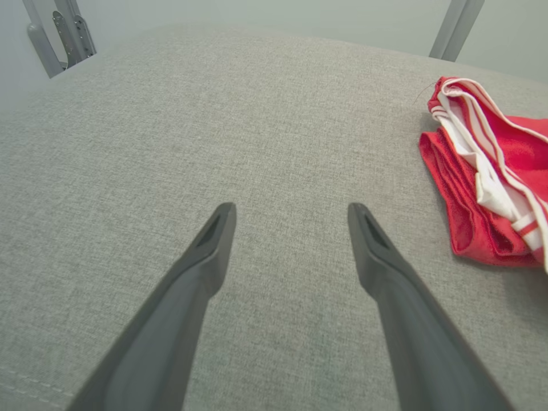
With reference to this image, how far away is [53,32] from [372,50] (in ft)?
2.924

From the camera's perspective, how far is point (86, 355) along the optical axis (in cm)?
13.1

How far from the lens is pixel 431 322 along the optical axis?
0.203ft

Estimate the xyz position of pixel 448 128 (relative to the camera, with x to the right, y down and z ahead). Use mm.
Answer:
(126, -55, 191)

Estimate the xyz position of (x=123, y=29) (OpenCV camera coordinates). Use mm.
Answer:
(-437, -512, 790)

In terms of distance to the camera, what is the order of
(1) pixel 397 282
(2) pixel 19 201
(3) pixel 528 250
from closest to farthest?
(1) pixel 397 282 → (3) pixel 528 250 → (2) pixel 19 201

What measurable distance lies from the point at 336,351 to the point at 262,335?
36mm

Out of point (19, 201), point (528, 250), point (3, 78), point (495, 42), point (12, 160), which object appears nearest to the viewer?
point (528, 250)

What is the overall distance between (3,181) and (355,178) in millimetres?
240

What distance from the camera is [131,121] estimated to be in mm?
227

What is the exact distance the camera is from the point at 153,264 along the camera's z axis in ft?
0.507

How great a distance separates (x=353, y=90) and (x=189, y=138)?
0.549 feet

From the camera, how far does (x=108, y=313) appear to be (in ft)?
0.464

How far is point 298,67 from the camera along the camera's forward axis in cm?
30.2

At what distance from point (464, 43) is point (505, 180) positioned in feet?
2.228

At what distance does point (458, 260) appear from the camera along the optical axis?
15.9 cm

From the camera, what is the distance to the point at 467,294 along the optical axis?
0.149 metres

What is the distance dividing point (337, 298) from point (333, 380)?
0.037 meters

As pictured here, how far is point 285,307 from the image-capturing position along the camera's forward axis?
0.473ft

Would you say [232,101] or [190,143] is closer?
[190,143]

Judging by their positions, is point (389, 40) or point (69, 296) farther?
point (389, 40)

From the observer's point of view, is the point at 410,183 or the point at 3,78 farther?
the point at 3,78

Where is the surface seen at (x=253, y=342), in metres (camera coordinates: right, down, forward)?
(-0.009, 0.066, 0.136)
